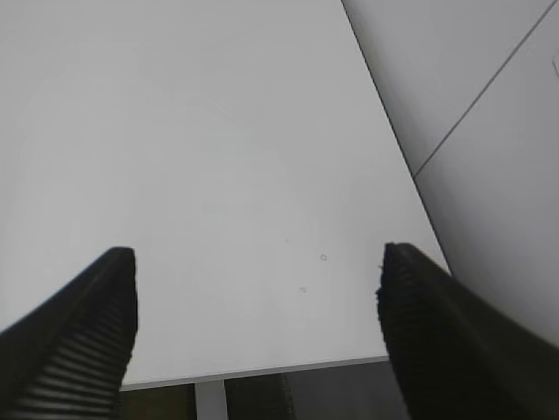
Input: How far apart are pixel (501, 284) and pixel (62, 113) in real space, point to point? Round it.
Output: The Euclidean distance from pixel (501, 284) to pixel (62, 113) measures 16 inches.
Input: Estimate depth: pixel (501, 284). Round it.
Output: The distance between the lens and pixel (501, 284) is 17 inches.
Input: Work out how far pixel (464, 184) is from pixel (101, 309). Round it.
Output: Pixel (464, 184) and pixel (101, 309) sit about 17 inches from each other.
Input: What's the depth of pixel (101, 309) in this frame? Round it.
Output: The estimated depth of pixel (101, 309) from the camera is 4 inches.
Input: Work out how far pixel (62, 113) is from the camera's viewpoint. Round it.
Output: Relative to the camera, pixel (62, 113) sits at a depth of 17 inches.
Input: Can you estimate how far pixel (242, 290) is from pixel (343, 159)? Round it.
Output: distance from pixel (343, 159) to pixel (242, 290) is roughly 7 inches
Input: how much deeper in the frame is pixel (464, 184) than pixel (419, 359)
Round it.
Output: Behind pixel (419, 359), at a greater camera distance, sits pixel (464, 184), by 14 inches.
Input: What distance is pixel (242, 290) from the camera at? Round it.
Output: Pixel (242, 290) lies at roughly 15 inches from the camera.
